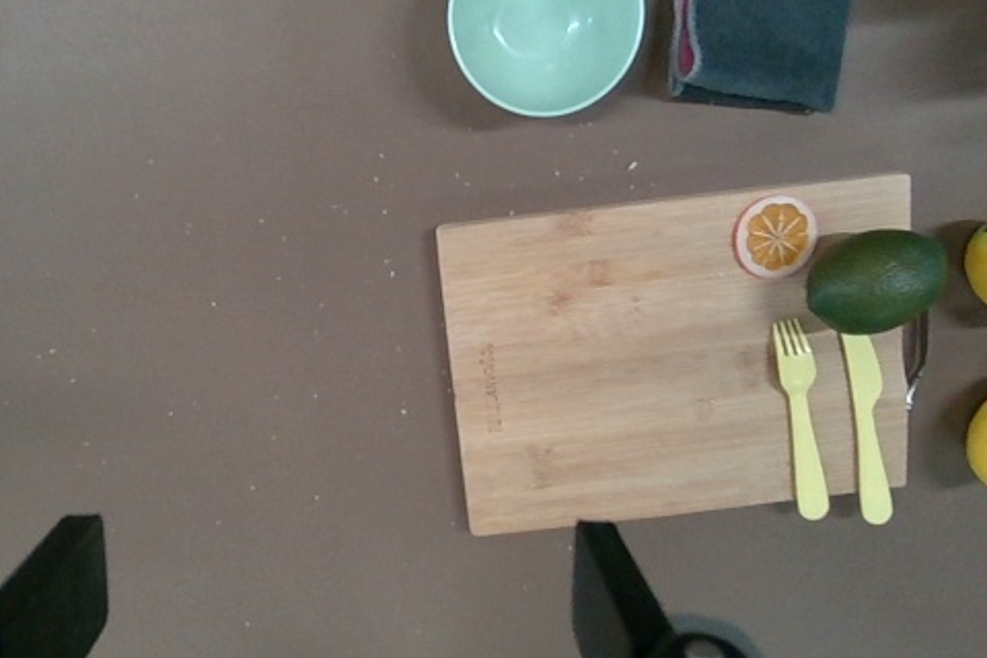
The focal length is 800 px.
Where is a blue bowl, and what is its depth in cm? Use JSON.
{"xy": [547, 5], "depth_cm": 52.2}
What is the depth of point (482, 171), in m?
0.559
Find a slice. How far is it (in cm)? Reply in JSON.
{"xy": [776, 231], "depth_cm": 54.8}
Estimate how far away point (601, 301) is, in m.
0.563
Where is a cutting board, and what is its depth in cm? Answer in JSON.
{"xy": [622, 399], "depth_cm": 57.6}
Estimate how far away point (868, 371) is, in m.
0.567
